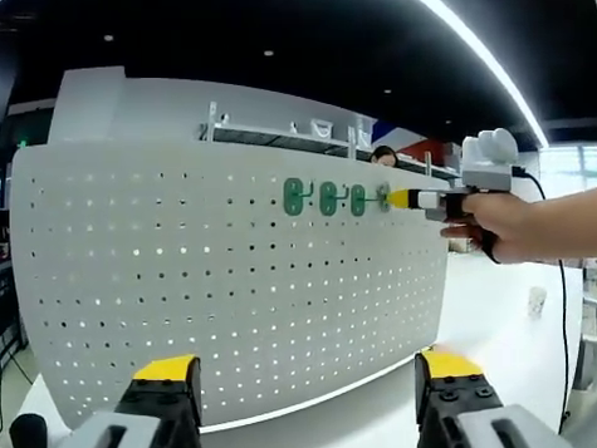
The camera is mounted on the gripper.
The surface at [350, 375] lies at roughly 383 millimeters from the camera.
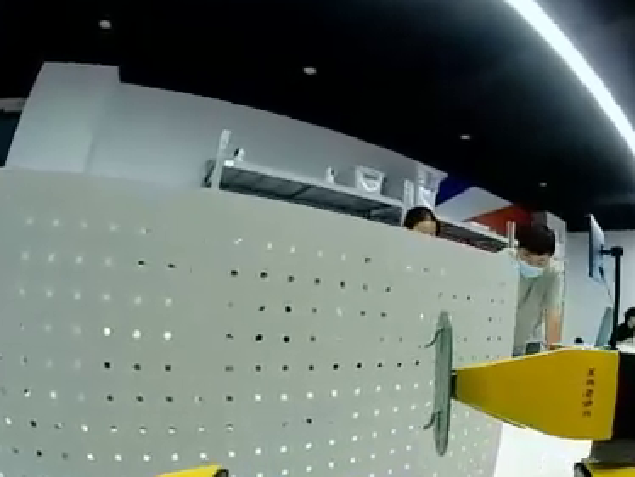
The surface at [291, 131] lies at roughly 3117 millimeters from the camera.
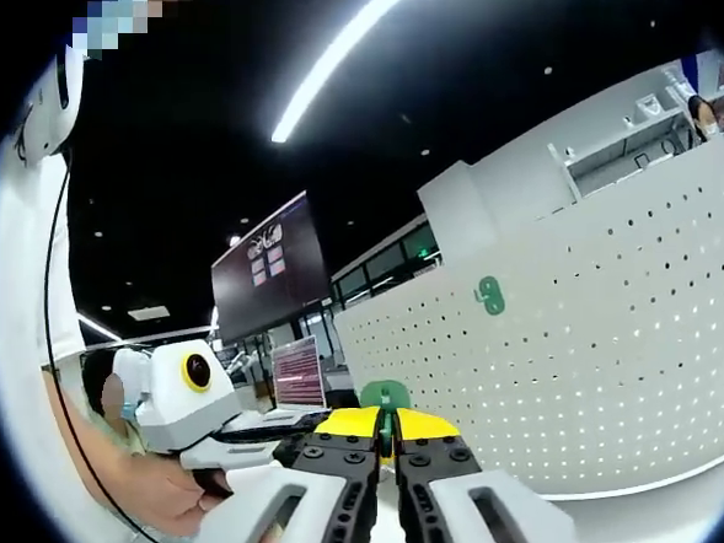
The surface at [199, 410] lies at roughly 122 millimeters from the camera.
